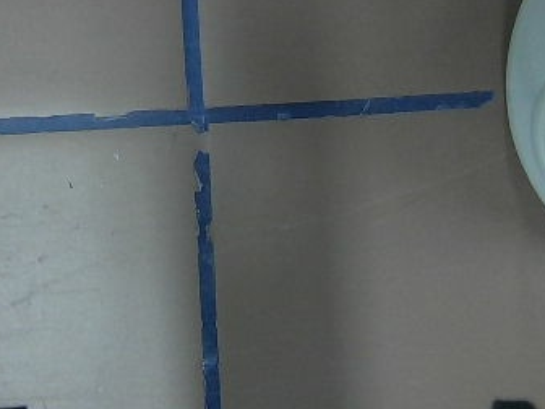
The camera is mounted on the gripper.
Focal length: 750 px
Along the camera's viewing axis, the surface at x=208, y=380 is 48.1 cm out.
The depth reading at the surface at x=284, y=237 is 47.2 cm.
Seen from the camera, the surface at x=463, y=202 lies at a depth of 48.6 cm.
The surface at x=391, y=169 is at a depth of 47.5 cm.
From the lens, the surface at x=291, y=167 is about 46.5 cm away.
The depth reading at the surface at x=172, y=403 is 48.0 cm.
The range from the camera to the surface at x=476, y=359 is 50.6 cm.
